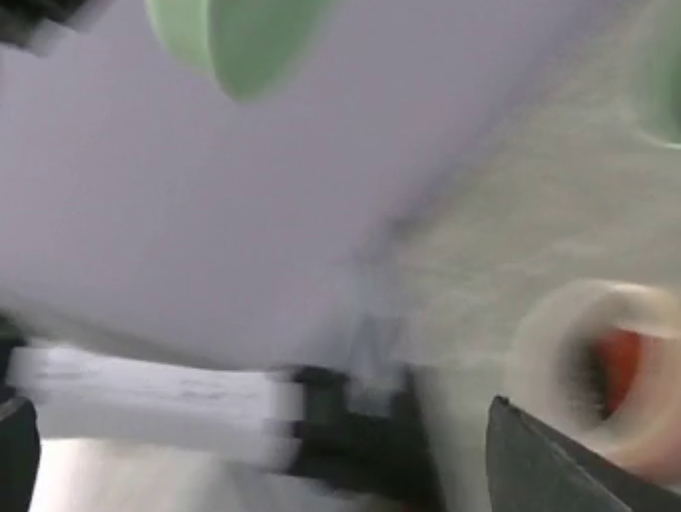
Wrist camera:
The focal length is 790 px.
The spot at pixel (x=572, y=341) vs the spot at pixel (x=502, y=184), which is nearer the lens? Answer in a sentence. The spot at pixel (x=572, y=341) is nearer the lens.
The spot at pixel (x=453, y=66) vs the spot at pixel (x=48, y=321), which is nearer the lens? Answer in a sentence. The spot at pixel (x=453, y=66) is nearer the lens.
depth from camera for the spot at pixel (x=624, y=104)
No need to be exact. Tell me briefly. Roughly 63 centimeters.
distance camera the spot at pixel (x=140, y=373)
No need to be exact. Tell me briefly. Close to 57 centimeters.
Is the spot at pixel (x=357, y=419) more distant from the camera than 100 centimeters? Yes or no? No
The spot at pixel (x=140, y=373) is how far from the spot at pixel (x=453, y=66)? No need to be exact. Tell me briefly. About 41 centimeters, straight-line.
